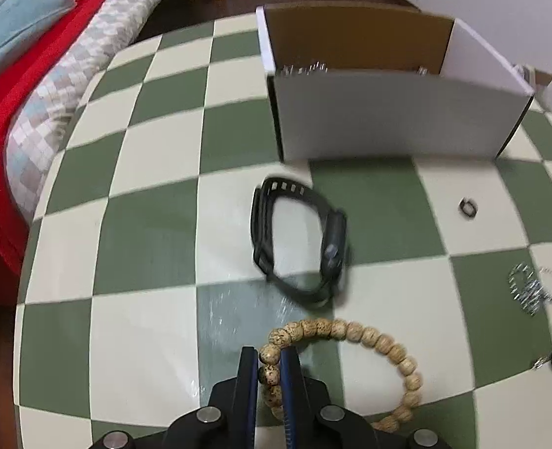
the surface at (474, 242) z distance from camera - 160 mm
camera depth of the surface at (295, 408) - 72 mm
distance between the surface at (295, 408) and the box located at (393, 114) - 160 mm
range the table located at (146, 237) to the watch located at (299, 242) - 96 mm
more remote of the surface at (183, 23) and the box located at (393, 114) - the surface at (183, 23)
